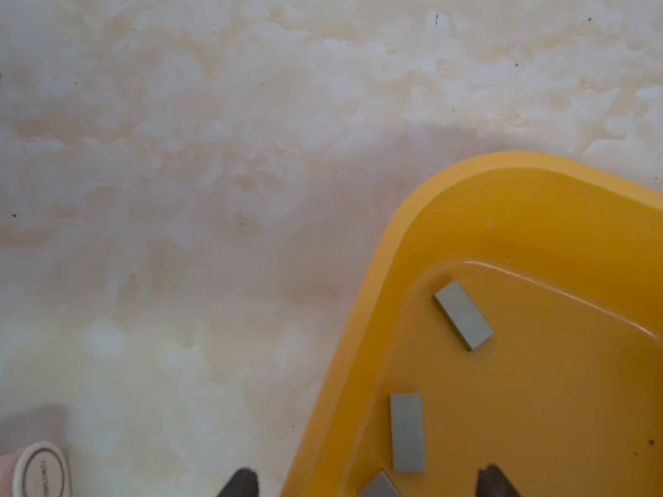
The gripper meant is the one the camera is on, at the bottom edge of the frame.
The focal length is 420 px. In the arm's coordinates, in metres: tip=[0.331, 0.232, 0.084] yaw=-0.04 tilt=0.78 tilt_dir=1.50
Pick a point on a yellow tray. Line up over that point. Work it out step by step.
Yellow tray: pixel (546, 172)
Spot straight below the gripper: (356, 452)
Offset right in the image ≈ 0.060 m
Offset up in the image ≈ 0.082 m
Image right, in the arm's axes = (cos(yaw), sin(yaw)) = (cos(-0.04), sin(-0.04)) = (0.999, -0.040)
Image up, in the arm's axes = (-sin(yaw), cos(yaw)) = (0.040, 0.999)
Move = offset right · image right + offset up · image up = 0.060 · (0.999, -0.040) + 0.082 · (0.040, 0.999) = (0.063, 0.080) m
Target = tip + move = (0.331, 0.232) + (0.063, 0.080) = (0.394, 0.312) m
Distance to move = √(0.063² + 0.080²) = 0.102 m
Lined up to begin with (within 0.02 m)? 0.102 ≥ 0.02, so no
